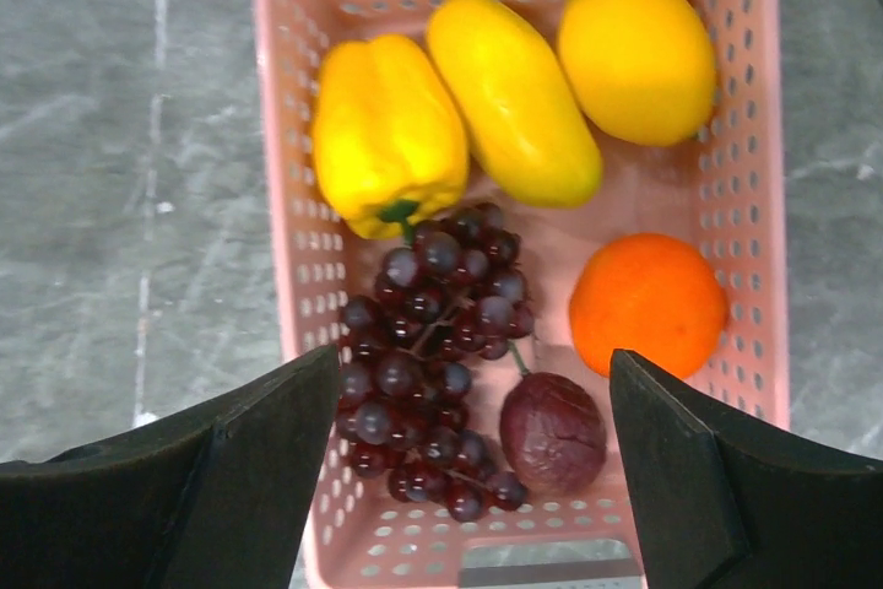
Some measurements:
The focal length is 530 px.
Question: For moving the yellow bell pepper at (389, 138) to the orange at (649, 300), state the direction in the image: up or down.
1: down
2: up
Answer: 1

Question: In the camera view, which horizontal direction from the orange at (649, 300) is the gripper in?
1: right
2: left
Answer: 2

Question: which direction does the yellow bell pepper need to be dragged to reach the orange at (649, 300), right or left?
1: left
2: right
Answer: 2

